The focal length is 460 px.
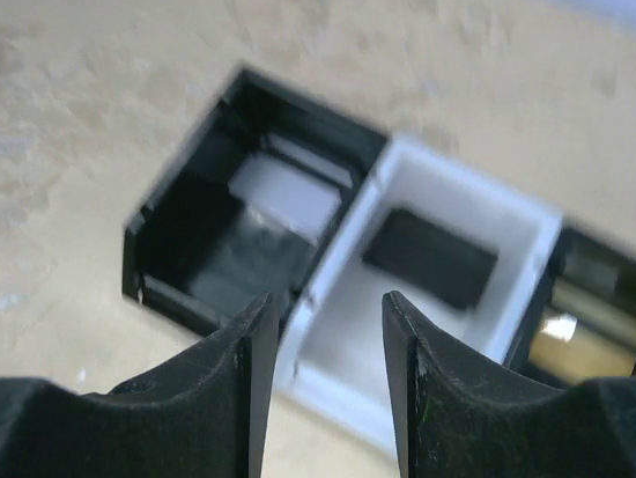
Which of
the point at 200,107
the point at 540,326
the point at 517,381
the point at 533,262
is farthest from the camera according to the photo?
the point at 200,107

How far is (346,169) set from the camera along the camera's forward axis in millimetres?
356

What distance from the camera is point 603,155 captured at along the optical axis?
0.377 meters

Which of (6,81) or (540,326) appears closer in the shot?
(540,326)

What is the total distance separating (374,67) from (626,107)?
8.86 inches

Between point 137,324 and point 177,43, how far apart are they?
0.842ft

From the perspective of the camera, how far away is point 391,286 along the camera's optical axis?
0.349 m

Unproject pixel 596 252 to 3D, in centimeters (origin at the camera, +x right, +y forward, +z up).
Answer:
(17.7, 28.0, -0.9)

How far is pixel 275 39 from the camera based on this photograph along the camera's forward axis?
1.386ft

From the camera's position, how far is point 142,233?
298mm

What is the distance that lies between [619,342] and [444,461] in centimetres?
33.6

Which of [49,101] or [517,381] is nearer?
[517,381]

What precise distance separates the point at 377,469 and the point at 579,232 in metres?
0.209

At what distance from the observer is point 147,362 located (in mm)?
340

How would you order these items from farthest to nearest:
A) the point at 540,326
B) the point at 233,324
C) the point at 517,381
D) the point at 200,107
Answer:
the point at 200,107 > the point at 540,326 > the point at 233,324 > the point at 517,381

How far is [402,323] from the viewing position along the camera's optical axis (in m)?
0.111

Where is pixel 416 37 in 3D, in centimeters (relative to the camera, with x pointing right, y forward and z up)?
(9.1, 41.9, 18.5)

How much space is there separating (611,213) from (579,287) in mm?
80

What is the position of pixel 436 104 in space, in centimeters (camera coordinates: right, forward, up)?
(10.4, 39.7, 11.7)

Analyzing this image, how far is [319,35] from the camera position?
0.422 metres

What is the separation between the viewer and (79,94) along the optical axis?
41.2cm

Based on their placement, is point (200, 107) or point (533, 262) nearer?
point (533, 262)

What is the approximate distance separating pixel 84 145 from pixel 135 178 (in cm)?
5.7
